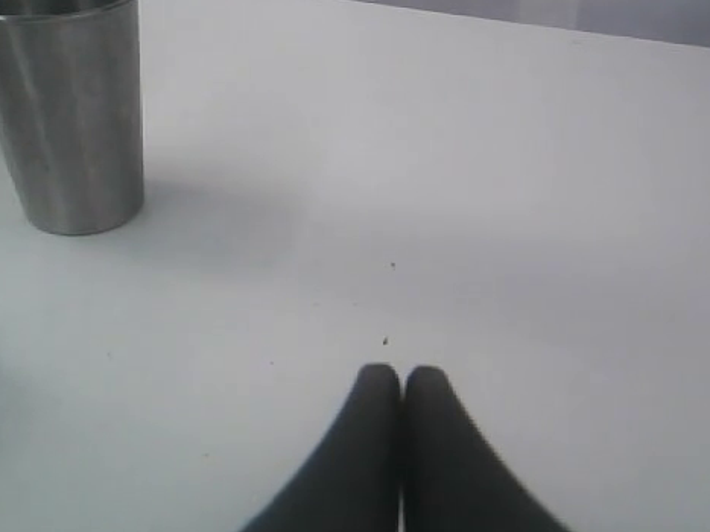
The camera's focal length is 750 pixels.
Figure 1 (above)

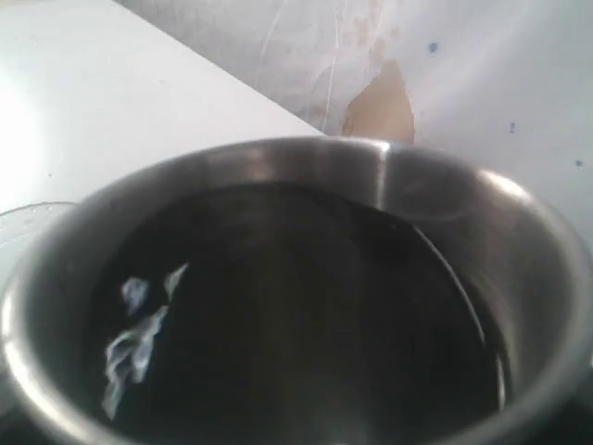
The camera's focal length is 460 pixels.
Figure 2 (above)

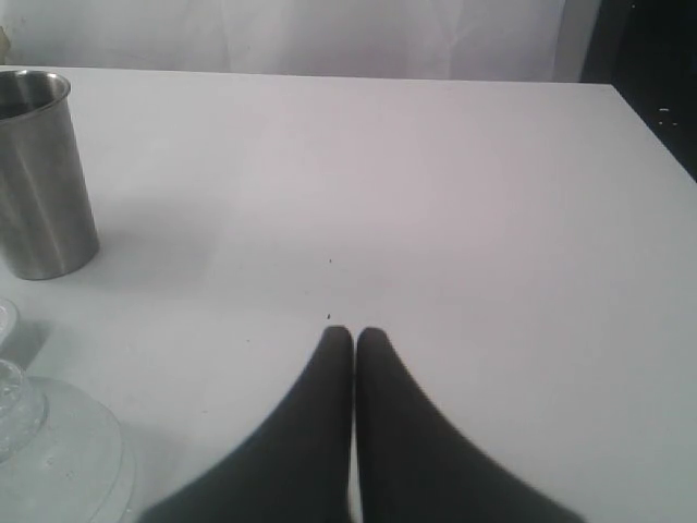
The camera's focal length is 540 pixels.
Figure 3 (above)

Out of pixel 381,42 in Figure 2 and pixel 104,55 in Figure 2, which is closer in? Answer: Pixel 381,42 in Figure 2.
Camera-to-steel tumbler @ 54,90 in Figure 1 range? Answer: 34.3 centimeters.
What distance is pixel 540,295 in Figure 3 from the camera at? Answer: 36.8 centimeters.
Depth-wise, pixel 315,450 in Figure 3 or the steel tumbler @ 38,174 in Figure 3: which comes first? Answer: Pixel 315,450 in Figure 3.
